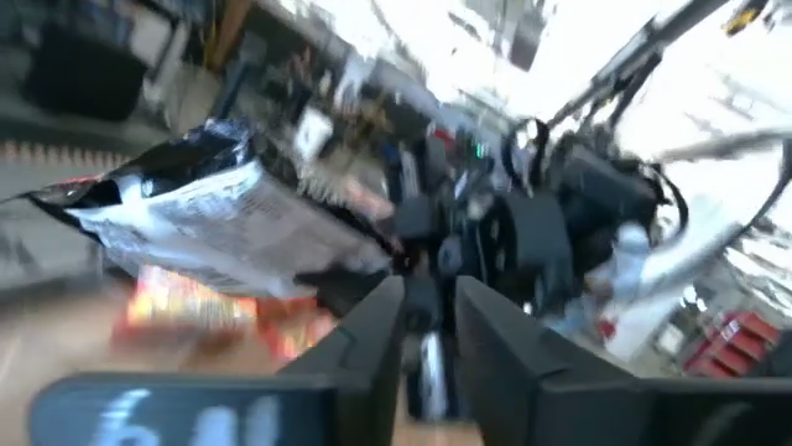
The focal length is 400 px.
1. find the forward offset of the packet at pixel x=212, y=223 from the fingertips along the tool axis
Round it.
5 cm.
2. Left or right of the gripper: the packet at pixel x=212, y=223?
Left.
